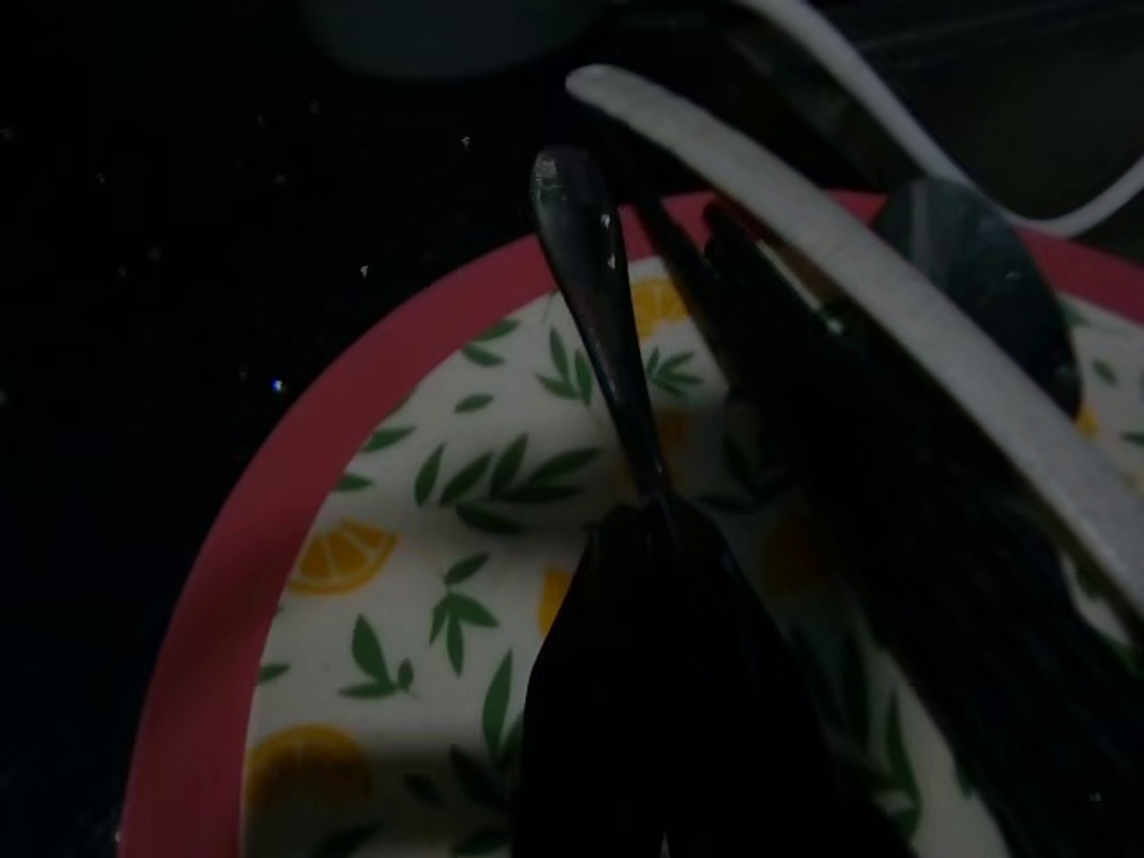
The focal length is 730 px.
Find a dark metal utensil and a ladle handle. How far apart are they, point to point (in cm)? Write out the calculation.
Dark metal utensil: pixel (597, 304), depth ≈ 14.7 cm
Ladle handle: pixel (857, 269), depth ≈ 14.4 cm
Gap across the image ≈ 5.2 cm
Depth gap = 14.7 - 14.4 = 0.3 cm
Distance = √(gap across the image² + depth gap²) = √(5.2² + 0.3²) = 5.2 cm
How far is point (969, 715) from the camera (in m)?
0.10
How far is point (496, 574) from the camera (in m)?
0.13
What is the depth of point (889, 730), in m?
0.11
